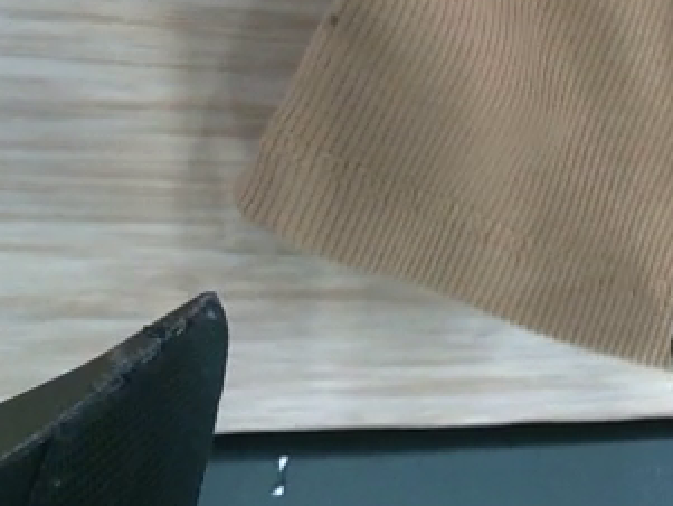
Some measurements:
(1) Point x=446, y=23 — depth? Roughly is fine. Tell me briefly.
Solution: Close to 16 centimeters.
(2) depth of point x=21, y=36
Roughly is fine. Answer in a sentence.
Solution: I'd say 15 centimeters.
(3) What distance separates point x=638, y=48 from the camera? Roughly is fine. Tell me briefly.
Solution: Around 16 centimeters.
